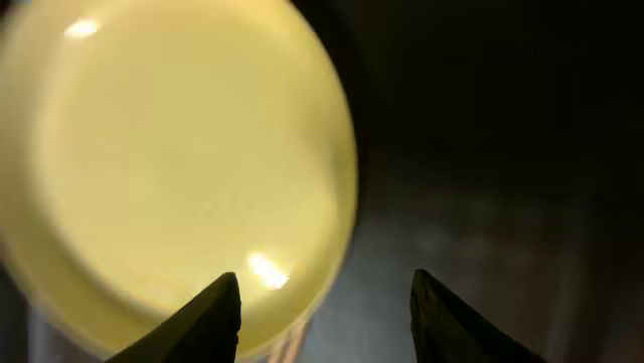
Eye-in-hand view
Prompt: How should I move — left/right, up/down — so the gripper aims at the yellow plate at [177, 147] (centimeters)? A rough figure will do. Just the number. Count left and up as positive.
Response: (+7, +2)

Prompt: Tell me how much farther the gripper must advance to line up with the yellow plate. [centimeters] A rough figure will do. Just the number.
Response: 7

